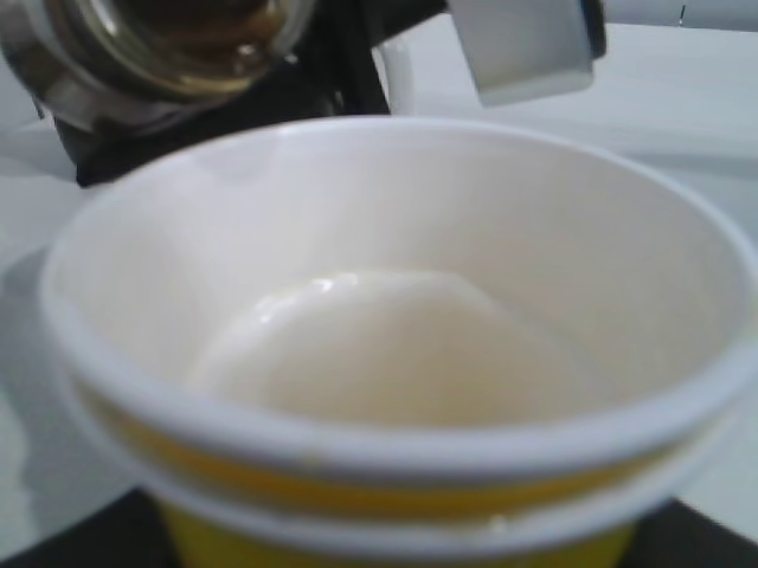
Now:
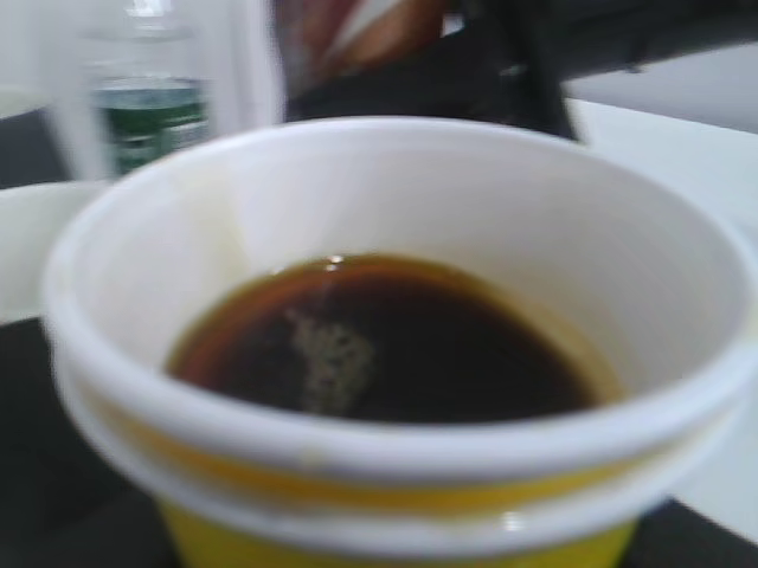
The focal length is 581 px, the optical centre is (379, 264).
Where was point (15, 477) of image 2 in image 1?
out of view
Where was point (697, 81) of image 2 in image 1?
out of view
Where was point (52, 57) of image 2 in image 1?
out of view
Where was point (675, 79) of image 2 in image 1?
out of view
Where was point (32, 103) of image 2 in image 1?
out of view
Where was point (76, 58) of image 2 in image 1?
out of view
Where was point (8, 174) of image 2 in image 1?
out of view
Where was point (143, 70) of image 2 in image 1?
out of view
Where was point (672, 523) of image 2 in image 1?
on the gripper
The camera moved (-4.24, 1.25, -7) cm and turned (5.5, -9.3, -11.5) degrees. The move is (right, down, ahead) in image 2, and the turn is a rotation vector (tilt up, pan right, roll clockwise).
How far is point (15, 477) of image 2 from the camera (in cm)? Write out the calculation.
In image 1: out of view, so can't triangulate
Depth ≈ 13.9 cm
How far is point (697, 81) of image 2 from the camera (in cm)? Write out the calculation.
In image 1: out of view, so can't triangulate
Depth ≈ 67.2 cm
